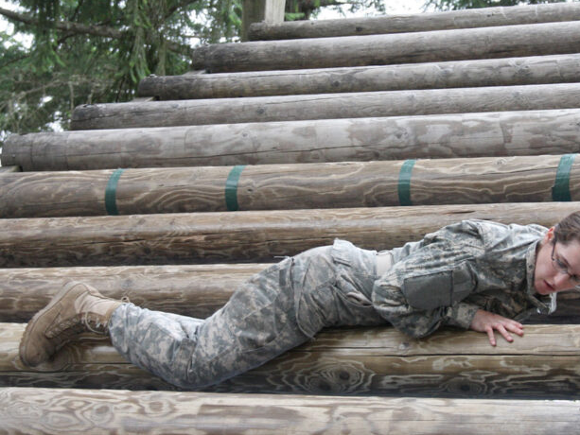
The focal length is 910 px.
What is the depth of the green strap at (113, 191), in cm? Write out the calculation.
Endpoints: (115, 169), (110, 215)
True size ≈ 26.1 cm
Size in the image = √((115 - 110)² + (215 - 169)²) = 46 px
Distance = focal length × true size / size in the image = 910 × 26.1 / 46 = 516.3 cm
